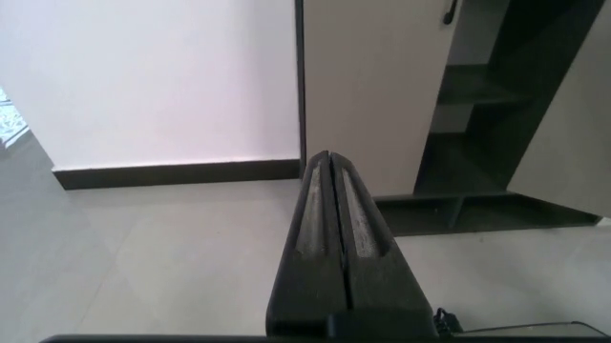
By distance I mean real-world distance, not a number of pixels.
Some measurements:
What is the direct line distance between the point at 107,262 and the point at 398,213?
=> 54.0 cm
What is the direct line distance between the cabinet at 371,86 and the point at 236,39?
=> 27.0 cm
What is the direct line distance between the point at 155,222 and the point at 116,252?
=> 8.4 cm
What is the direct line distance between the point at 583,258 and the point at 69,252?
=> 92.4 cm
What's the depth to the point at 116,252?
=> 56.9 cm
i need the depth for the cabinet at 371,86
=> 39.8 cm
camera to the point at 69,252 distance pls
=> 56.9 cm
